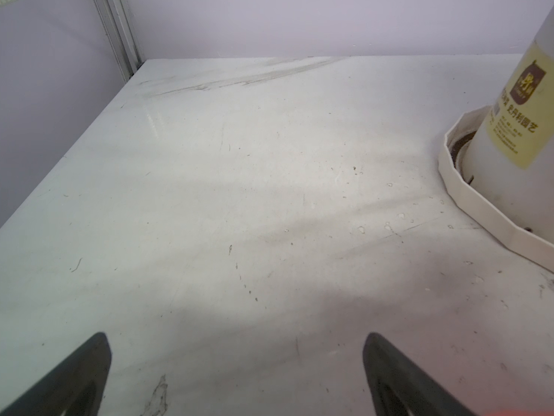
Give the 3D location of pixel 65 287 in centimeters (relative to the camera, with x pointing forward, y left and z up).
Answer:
(15.8, 14.9, -5.3)

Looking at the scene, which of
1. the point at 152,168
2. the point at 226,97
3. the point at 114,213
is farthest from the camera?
the point at 226,97

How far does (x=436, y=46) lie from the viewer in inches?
14.99

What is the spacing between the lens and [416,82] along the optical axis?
31.6cm

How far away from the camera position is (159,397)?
12.5cm

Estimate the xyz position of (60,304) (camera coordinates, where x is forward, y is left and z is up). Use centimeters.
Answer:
(15.1, 14.6, -6.1)

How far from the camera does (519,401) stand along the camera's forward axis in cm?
13.7

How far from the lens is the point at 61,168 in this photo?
0.771 feet

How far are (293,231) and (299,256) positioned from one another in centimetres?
2.0

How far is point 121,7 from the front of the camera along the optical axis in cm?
35.2

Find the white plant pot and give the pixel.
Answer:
(527,140)

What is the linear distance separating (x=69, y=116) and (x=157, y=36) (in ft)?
0.616

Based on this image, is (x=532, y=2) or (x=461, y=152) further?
(x=532, y=2)

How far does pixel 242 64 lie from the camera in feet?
1.207

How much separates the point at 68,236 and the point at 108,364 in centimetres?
15.0

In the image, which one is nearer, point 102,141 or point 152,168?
point 152,168

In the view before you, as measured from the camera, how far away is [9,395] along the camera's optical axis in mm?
120

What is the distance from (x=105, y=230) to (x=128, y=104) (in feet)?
0.651
